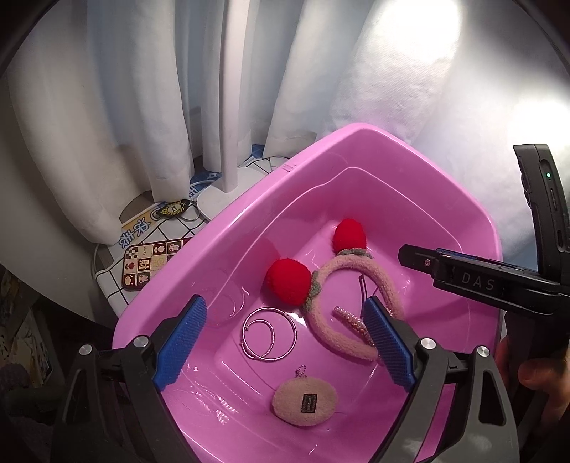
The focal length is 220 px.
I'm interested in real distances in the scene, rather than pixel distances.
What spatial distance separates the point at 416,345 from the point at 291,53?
36.5 cm

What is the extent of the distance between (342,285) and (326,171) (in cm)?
17.8

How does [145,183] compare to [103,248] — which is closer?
[103,248]

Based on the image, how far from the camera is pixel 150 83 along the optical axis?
172mm

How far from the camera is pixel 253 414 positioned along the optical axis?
197 mm

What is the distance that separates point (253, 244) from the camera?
0.178 meters

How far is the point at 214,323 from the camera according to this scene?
0.635 ft

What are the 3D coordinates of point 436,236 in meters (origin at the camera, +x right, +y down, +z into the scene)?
(0.228, -0.004, 0.274)

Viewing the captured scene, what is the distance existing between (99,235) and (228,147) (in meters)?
0.255

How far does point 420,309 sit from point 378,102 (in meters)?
0.291

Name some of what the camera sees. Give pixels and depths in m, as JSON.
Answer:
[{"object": "pouch", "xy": [305, 401], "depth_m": 0.195}, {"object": "pearl hair clip", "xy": [351, 317], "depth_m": 0.285}]

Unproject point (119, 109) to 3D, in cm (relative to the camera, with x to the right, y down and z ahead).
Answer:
(-24.3, -18.9, 20.8)

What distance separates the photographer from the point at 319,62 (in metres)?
0.250

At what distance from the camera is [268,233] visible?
0.194 meters

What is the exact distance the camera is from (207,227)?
0.131m

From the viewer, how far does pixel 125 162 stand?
0.296 m

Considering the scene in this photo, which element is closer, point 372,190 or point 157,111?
point 157,111
